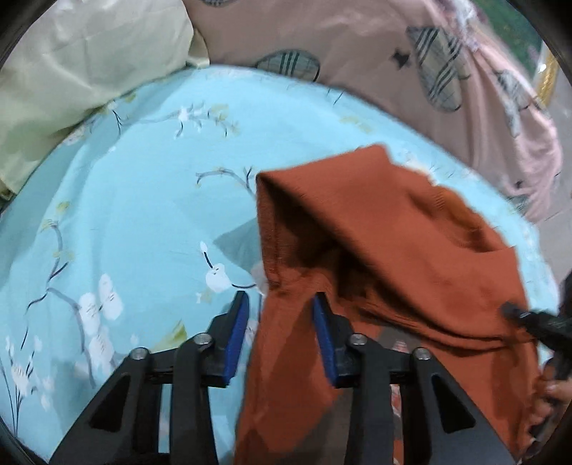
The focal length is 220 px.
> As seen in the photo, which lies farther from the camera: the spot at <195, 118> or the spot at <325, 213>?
spot at <195, 118>
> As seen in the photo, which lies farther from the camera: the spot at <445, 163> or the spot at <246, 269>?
spot at <445, 163>
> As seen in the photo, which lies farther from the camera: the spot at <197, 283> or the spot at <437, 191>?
spot at <437, 191>
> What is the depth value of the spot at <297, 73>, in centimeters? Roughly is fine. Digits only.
37
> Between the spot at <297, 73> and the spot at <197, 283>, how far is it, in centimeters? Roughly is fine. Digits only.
45
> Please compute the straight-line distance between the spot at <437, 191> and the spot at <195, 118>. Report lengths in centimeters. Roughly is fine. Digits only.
34
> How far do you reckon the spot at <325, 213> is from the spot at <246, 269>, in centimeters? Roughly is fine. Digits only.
7
